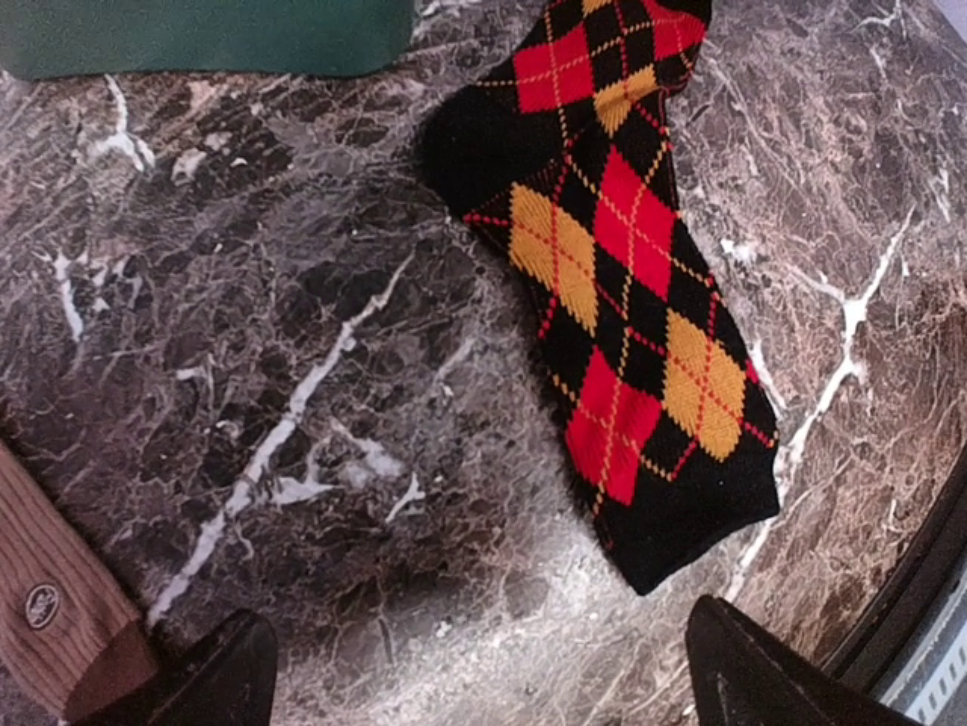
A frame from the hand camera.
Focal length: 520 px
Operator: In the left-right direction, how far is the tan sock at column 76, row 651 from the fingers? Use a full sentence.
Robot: Centering the tool tip on the tan sock at column 76, row 651 calls for a sideways translation of 150 millimetres to the left.
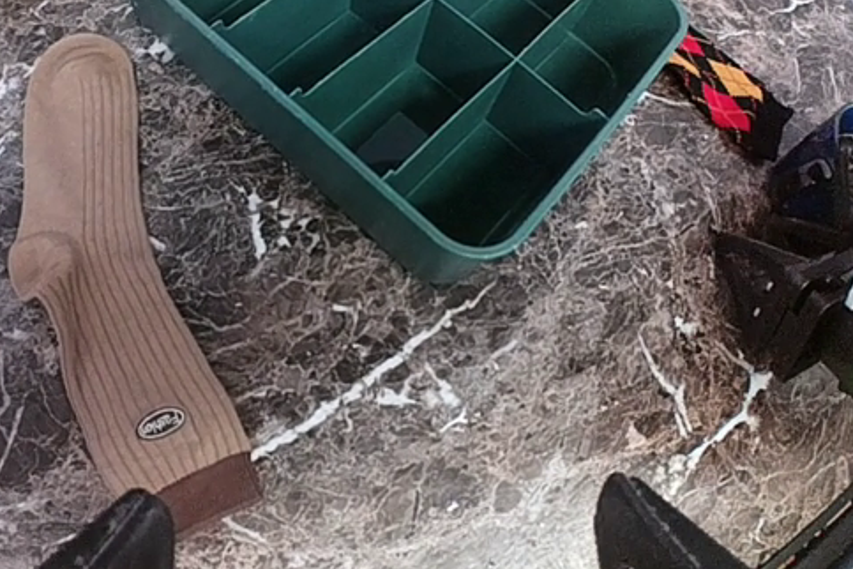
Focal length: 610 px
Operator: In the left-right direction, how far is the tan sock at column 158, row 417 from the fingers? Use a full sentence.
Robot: Centering the tool tip on the tan sock at column 158, row 417 calls for a sideways translation of 112 millimetres to the left.
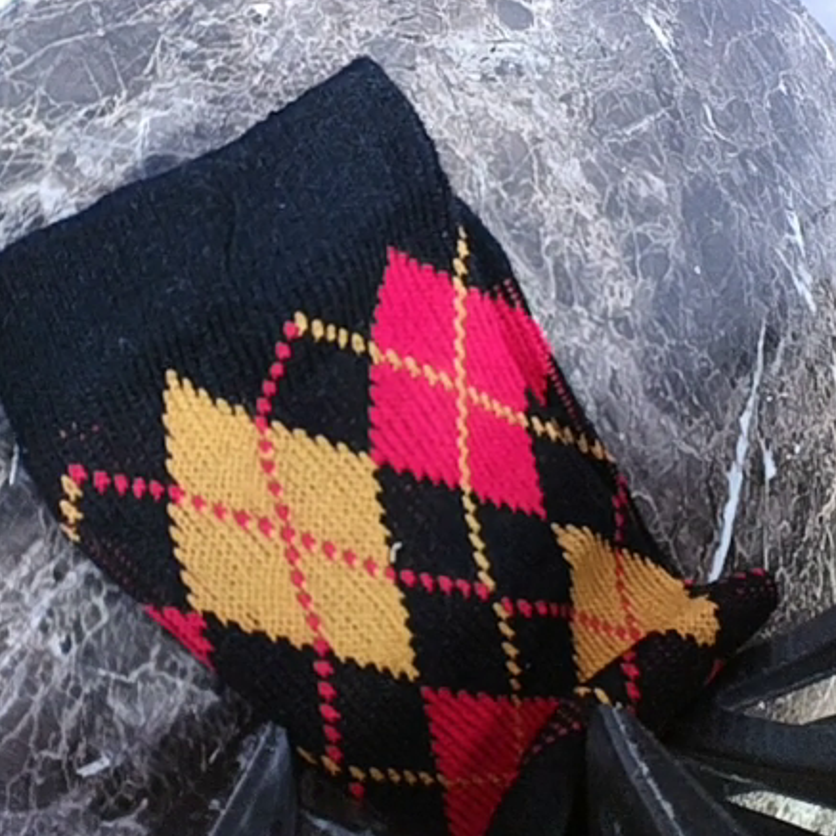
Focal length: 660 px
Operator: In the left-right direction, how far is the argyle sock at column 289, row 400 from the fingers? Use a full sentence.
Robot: Centering the tool tip on the argyle sock at column 289, row 400 calls for a sideways translation of 25 millimetres to the left.
